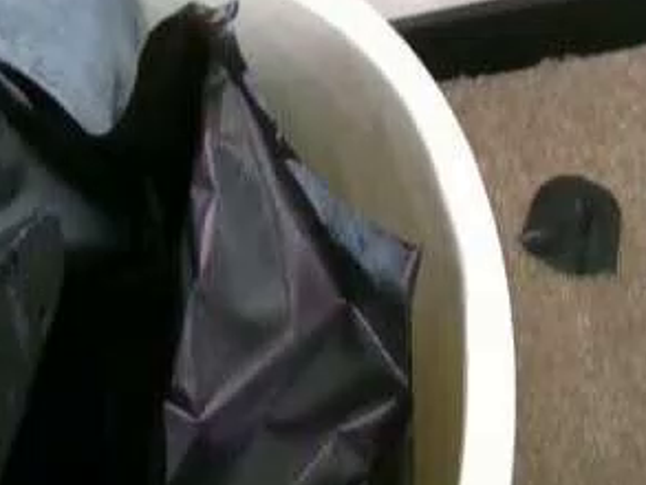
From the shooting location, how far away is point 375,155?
23.0 centimetres

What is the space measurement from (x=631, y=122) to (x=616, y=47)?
52 mm

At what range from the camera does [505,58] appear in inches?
21.65

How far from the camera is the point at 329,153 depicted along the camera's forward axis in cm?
25.4

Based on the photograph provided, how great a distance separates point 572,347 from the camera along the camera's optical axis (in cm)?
46.2

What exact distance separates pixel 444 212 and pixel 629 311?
1.054 ft

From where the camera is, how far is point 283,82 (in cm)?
25.6

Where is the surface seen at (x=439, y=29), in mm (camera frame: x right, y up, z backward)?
(85, 119, -535)

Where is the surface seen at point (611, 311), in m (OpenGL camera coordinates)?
(0.183, -0.033, -0.468)

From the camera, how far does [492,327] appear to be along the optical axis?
0.17 meters

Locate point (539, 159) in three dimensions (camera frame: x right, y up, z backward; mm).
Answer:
(153, 45, -523)

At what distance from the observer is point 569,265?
1.593 ft

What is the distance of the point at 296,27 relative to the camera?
24.1cm

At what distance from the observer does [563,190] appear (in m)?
0.51
